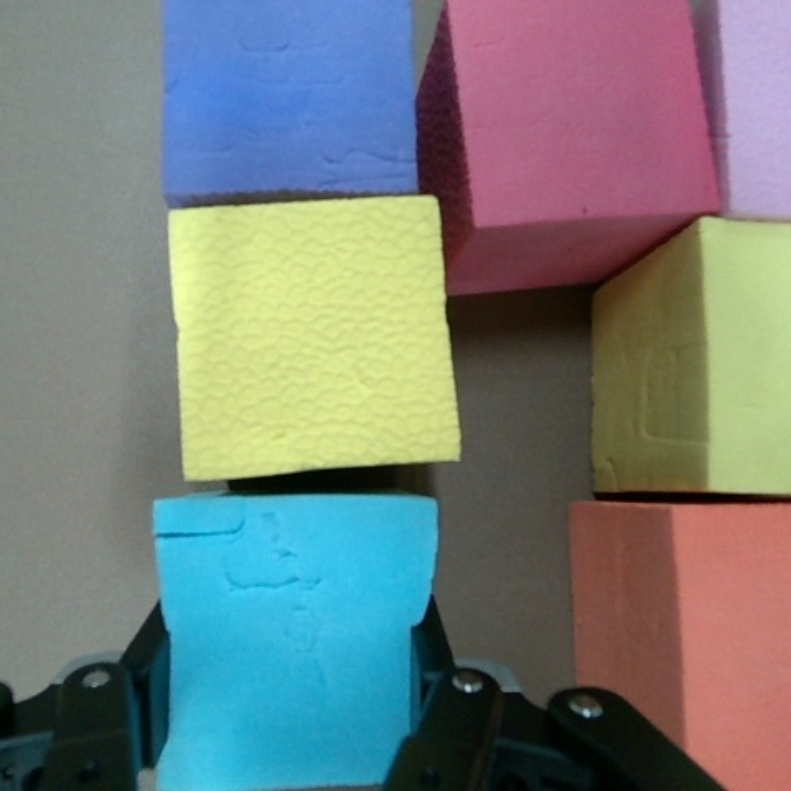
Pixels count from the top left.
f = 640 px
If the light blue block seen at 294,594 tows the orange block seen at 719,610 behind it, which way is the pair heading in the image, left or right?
left
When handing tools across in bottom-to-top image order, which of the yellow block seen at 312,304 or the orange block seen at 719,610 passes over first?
the orange block
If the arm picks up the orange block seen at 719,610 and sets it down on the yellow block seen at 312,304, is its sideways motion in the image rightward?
no
